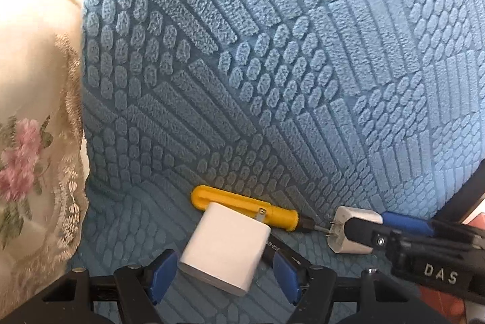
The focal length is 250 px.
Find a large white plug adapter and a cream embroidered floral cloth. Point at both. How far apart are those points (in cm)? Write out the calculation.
Large white plug adapter: pixel (224, 249), depth ≈ 16.7 cm
Cream embroidered floral cloth: pixel (14, 152), depth ≈ 9.1 cm
Offset in the image plane ≈ 11.9 cm
Depth offset = 16.7 - 9.1 = 7.6 cm
Distance = √(offset in the image plane² + depth offset²) = √(11.9² + 7.6²) = 14.1 cm
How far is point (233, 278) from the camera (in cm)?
15.8
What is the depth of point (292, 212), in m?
0.226
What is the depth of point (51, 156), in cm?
12.6
